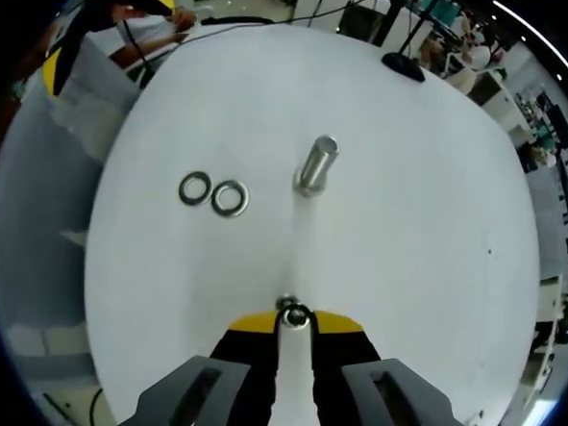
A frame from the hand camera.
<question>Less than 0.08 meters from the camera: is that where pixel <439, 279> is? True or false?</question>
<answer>False.</answer>
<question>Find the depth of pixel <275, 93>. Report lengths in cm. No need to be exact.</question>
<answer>23</answer>
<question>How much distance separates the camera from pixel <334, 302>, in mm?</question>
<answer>166</answer>
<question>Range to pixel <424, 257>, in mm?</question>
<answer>188</answer>
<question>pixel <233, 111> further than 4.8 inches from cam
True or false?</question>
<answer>True.</answer>
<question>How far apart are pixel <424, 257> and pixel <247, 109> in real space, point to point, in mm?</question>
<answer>267</answer>
